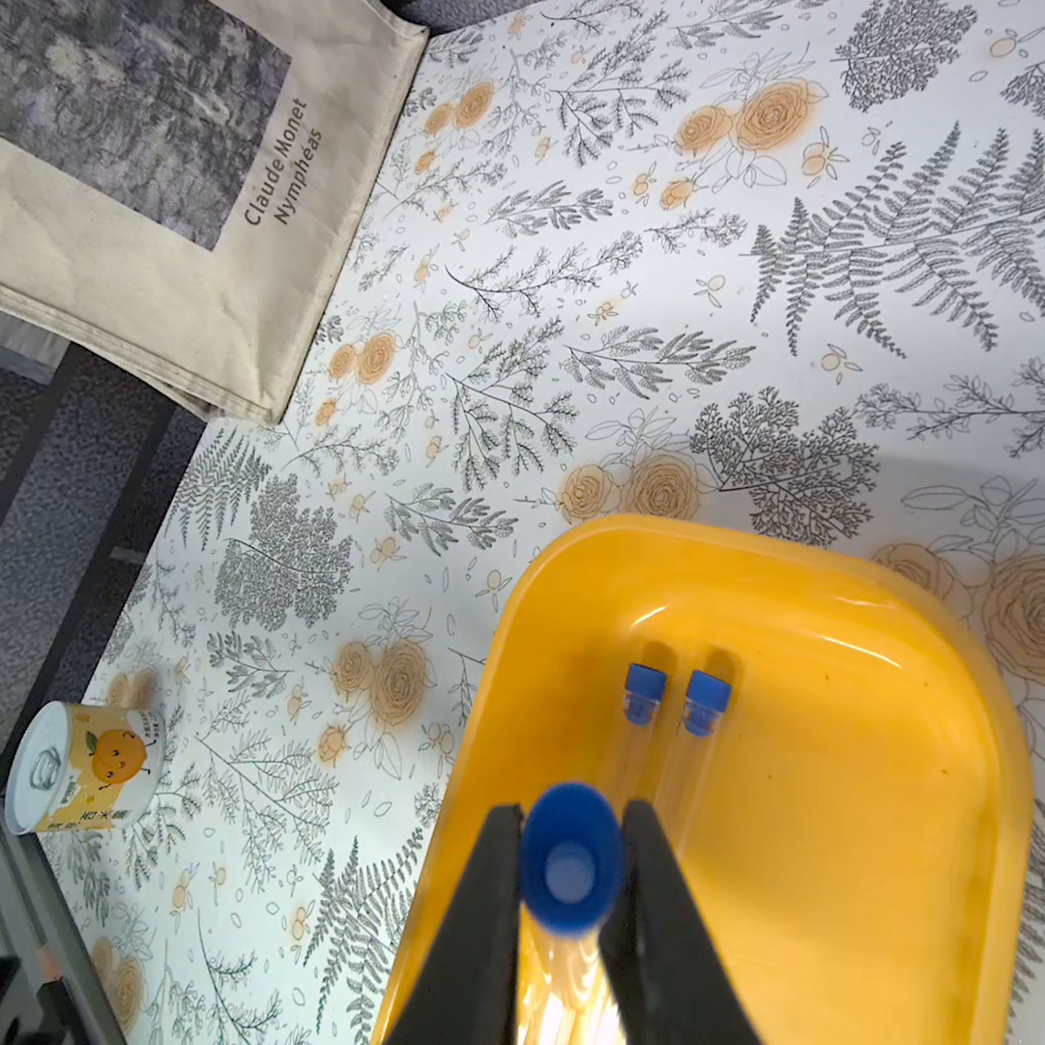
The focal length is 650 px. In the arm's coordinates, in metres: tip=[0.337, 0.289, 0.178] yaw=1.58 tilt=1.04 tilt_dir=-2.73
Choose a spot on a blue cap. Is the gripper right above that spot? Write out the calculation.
Blue cap: pixel (567, 837)
Spot straight below the gripper: (564, 840)
Offset right in the picture ≈ 0.006 m
Offset up in the picture ≈ 0.000 m
Picture right, in the arm's axes = (cos(yaw), sin(yaw)) = (cos(1.58), sin(1.58)) = (-0.009, 1.000)
Picture up, in the arm's axes = (-sin(yaw), cos(yaw)) = (-1.000, -0.009)
Move = offset right * picture right + offset up * picture up = 0.006 * (-0.009, 1.000) + 0.000 * (-1.000, -0.009) = (0.000, 0.006) m
New position = tip + move = (0.337, 0.289) + (0.000, 0.006) = (0.337, 0.295) m
Length of the move = sqrt(0.000^2 + 0.006^2) = 0.006 m
Lined up (within 0.02 m)? 0.006 < 0.02, so yes
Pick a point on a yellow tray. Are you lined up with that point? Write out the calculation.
Yellow tray: pixel (857, 837)
Spot straight below the gripper: (564, 840)
Offset right in the picture ≈ 0.007 m
Offset up in the picture ≈ -0.003 m
Picture right, in the arm's axes = (cos(yaw), sin(yaw)) = (cos(1.58), sin(1.58)) = (-0.009, 1.000)
Picture up, in the arm's axes = (-sin(yaw), cos(yaw)) = (-1.000, -0.009)
Move = offset right * picture right + offset up * picture up = 0.007 * (-0.009, 1.000) + (-0.003) * (-1.000, -0.009) = (0.003, 0.007) m
New position = tip + move = (0.337, 0.289) + (0.003, 0.007) = (0.340, 0.296) m
Length of the move = sqrt(0.003^2 + 0.007^2) = 0.008 m
Lined up (within 0.02 m)? 0.008 < 0.02, so yes
